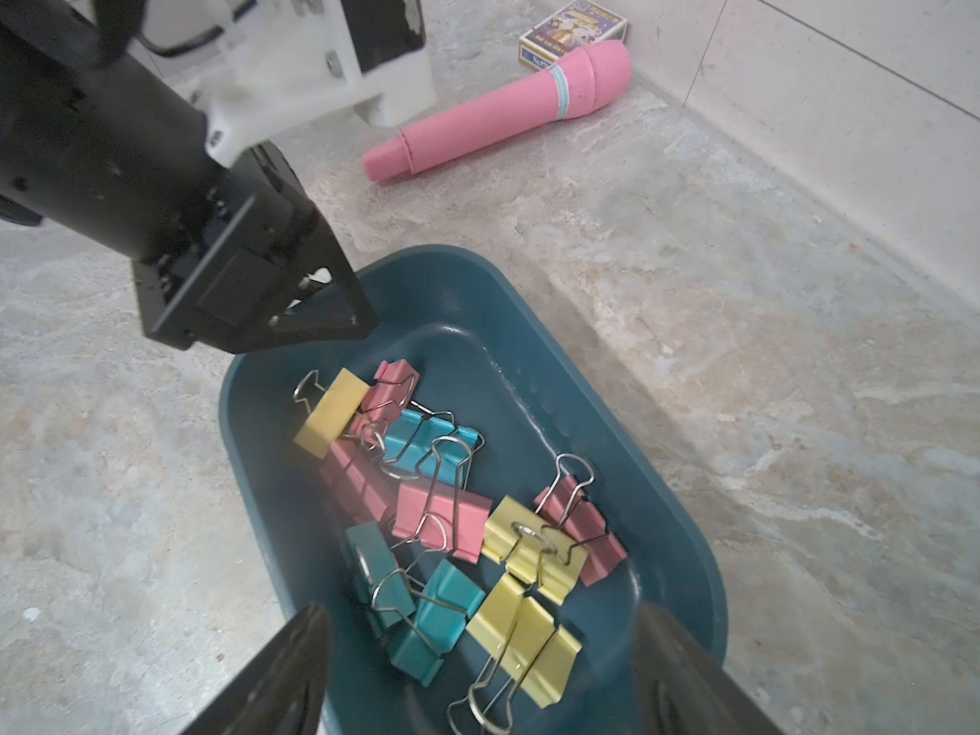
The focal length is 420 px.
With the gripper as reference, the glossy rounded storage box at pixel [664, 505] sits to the right.
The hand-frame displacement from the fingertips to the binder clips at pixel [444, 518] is 0.9 inches to the left, 3.2 inches down and 4.7 inches forward.
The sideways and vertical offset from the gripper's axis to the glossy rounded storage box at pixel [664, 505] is 3.2 inches to the right and 1.6 inches down.
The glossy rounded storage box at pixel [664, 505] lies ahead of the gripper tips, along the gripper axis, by 3.2 inches.
